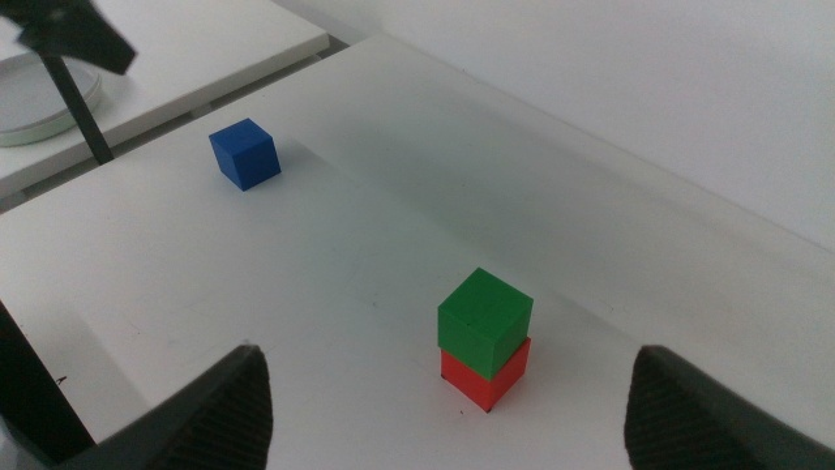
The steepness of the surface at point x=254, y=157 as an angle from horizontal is 90°.
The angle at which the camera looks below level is 48°.
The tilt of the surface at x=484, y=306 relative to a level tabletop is 4°.
